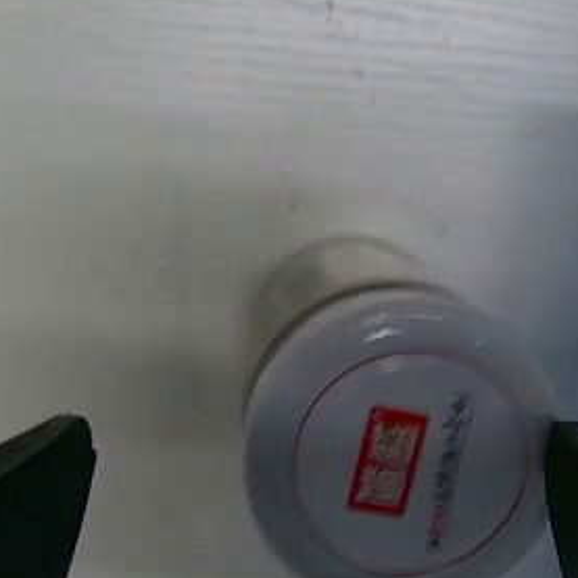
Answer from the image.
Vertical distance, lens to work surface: 23 centimeters
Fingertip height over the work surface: 9 centimeters
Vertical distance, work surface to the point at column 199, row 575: 0 centimeters
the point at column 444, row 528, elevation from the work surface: 10 centimeters
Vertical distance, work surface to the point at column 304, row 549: 10 centimeters
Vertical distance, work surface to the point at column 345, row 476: 10 centimeters
